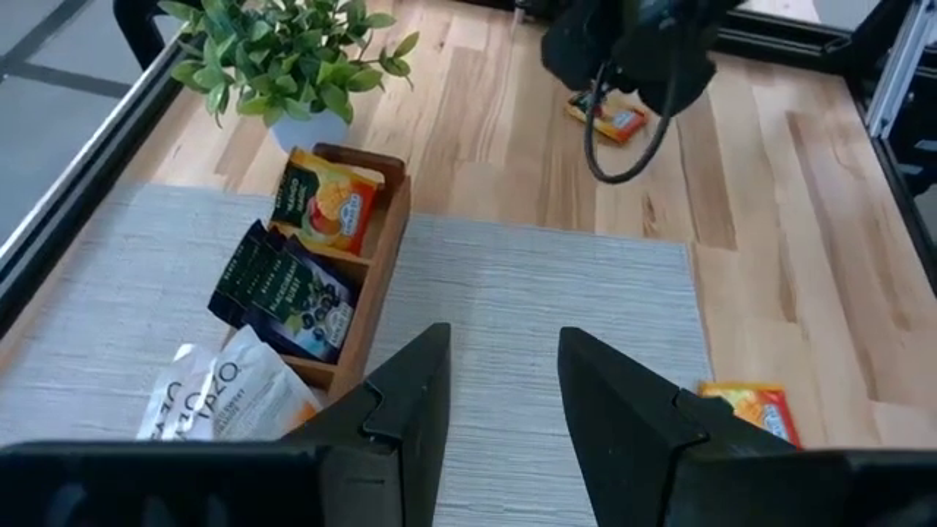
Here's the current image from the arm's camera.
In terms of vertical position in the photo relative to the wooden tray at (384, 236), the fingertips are further down.
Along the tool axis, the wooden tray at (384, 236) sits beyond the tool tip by 23 centimeters.
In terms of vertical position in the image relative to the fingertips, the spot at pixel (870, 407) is further down.
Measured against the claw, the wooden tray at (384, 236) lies left.
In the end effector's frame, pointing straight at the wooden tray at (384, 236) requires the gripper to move down.
